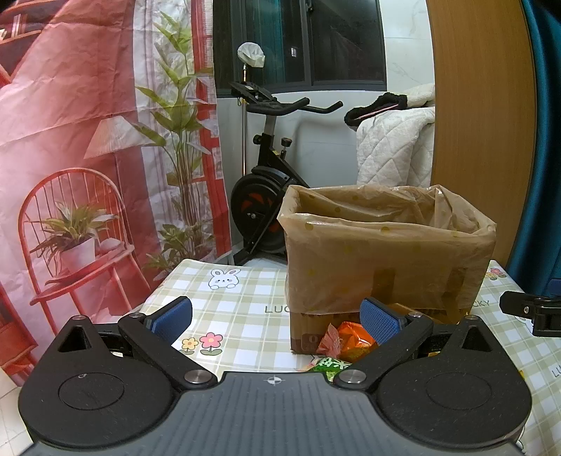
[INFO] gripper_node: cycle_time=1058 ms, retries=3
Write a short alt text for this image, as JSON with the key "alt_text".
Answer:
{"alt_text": "Robot gripper over a table with a lined box and colourful packets, in a room with an exercise bike"}
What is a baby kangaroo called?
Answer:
A joey
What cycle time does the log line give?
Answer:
The log line gives a cycle time of 1058 ms.
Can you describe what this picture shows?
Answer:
A black gripper with blue pads reaches over a table with a patterned cloth, where a box lined with a tan plastic bag stands near some colourful packets, with an exercise bike behind.
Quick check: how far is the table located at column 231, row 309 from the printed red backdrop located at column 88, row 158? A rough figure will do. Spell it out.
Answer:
sixty-seven centimetres
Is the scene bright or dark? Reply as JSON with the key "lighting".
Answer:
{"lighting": "bright"}
